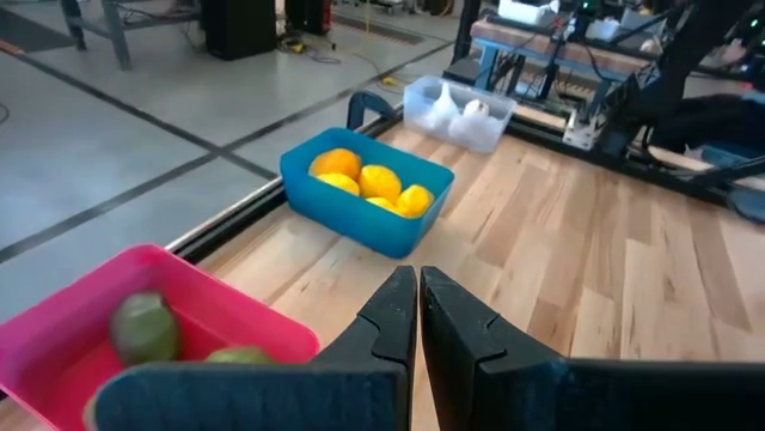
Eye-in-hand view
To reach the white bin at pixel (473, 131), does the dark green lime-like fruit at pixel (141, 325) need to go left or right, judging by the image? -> Right
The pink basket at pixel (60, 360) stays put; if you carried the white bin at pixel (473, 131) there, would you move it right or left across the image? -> Left
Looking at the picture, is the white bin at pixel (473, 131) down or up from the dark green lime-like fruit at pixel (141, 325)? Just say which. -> Up
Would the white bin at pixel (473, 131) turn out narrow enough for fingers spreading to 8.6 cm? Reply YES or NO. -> NO
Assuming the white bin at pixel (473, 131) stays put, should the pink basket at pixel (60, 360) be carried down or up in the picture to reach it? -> Up
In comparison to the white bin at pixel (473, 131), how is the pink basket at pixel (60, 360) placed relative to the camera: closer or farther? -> Closer
